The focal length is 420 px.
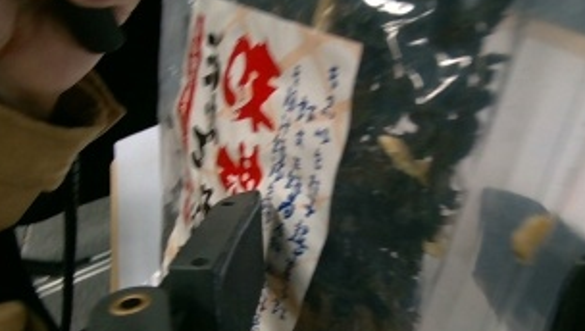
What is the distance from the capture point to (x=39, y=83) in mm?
259

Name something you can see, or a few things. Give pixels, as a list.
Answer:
- bag [391, 152]

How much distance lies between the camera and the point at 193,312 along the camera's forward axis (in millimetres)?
71

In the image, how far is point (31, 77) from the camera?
25.5 centimetres

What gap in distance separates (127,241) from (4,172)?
128 millimetres

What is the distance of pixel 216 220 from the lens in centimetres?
8.8

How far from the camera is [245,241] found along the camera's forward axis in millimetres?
85

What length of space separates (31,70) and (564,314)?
27.9 centimetres

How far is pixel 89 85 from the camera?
0.991 ft

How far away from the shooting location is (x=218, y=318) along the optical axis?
0.232 feet

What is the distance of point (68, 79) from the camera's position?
26.5 centimetres

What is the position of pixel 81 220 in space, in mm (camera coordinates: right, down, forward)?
(-776, 207, 1626)

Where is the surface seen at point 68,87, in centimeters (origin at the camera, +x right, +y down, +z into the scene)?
(-13.5, -4.7, 27.3)

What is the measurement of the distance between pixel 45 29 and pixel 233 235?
22.1cm
